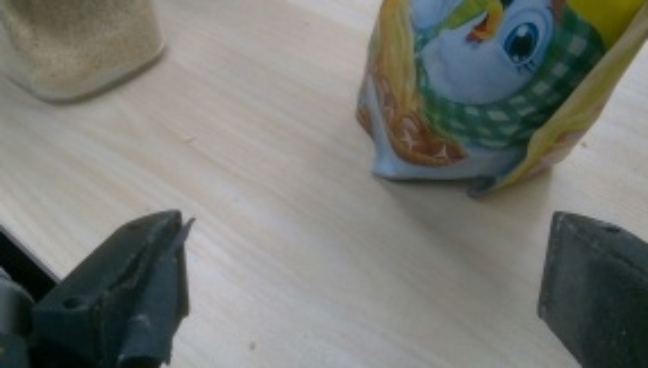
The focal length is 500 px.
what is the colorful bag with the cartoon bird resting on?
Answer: on a light wooden surface
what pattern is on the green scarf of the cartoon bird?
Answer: checkered
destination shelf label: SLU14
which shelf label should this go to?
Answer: shelf SLU14
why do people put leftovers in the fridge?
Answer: the cold slows down spoilage so the food stays safe to eat longer.
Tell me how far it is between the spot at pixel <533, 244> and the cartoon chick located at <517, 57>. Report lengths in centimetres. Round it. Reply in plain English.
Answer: The Euclidean distance from the spot at pixel <533, 244> to the cartoon chick located at <517, 57> measures 8 cm.
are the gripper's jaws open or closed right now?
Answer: the gripper is open, with a wide gap between its jaws.
